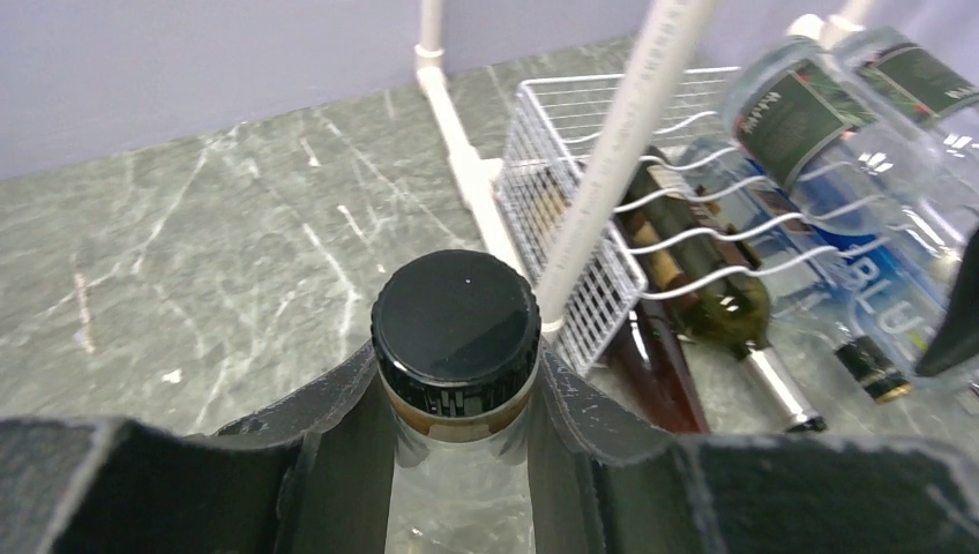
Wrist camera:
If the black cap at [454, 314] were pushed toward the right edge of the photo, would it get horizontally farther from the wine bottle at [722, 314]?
No.

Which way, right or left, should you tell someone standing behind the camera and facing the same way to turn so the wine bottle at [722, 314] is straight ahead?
Right.

